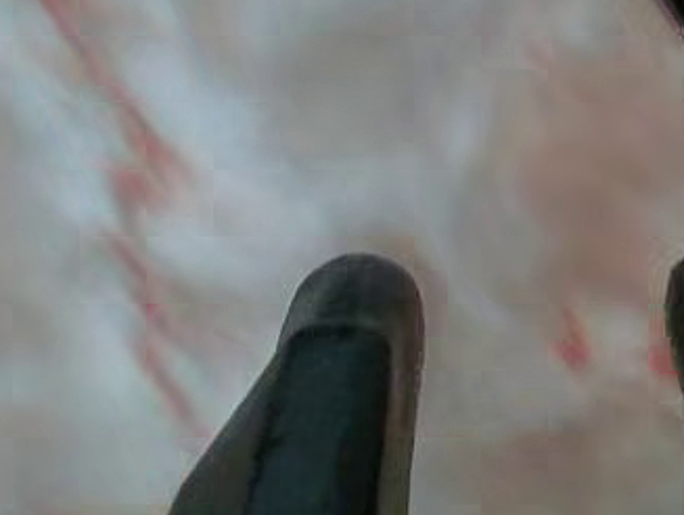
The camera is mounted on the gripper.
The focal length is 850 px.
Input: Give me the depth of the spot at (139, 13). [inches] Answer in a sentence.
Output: That's 12.4 inches.
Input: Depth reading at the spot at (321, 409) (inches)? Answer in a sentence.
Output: It's 2.6 inches away.
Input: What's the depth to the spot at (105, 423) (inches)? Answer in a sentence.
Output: That's 7.6 inches.
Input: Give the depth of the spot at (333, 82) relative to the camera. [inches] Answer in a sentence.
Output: It's roughly 11.2 inches from the lens.
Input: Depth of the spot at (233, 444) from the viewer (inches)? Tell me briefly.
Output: Around 2.6 inches.
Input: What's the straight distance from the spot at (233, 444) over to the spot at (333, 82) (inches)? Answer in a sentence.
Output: That's roughly 9.1 inches.
